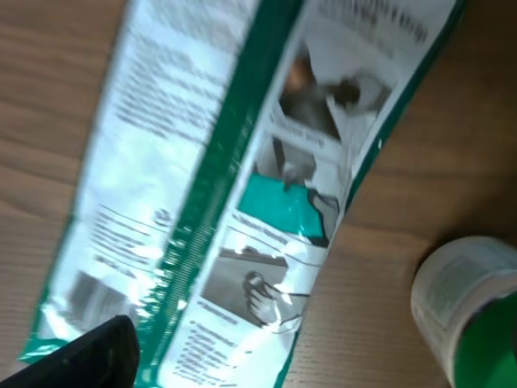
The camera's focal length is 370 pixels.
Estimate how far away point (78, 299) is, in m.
0.185
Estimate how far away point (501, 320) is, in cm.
13.5
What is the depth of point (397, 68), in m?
0.170
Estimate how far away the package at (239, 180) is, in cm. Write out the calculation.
True size ≈ 12.2 cm
Opposite edges: (95, 120), (338, 222)
Size in pixels = √((338 - 95)² + (222 - 120)²) = 264 px
Distance = focal length · true size / size in pixels = 370 · 12.2 / 264 = 17.1 cm
